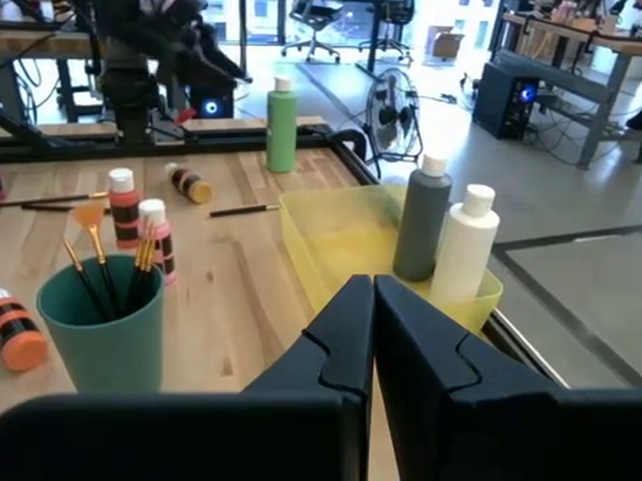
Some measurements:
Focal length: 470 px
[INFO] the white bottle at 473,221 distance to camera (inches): 17.8
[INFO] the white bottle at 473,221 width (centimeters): 4.9
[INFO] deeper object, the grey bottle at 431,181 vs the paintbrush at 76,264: grey bottle
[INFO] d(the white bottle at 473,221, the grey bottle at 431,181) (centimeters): 8.4
